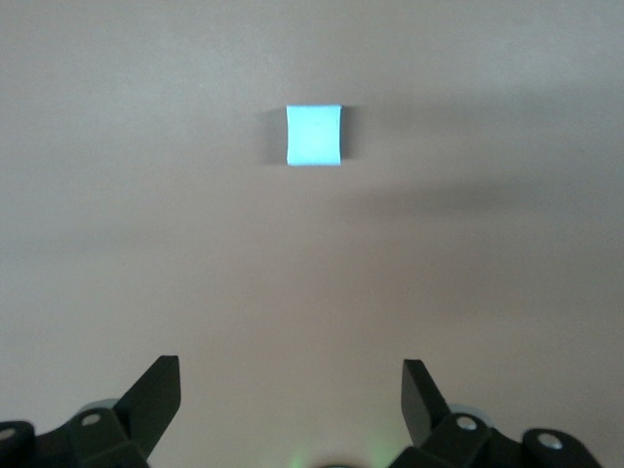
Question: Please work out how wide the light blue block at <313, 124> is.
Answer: 0.056 meters.

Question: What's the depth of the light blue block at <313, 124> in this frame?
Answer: 0.405 meters.

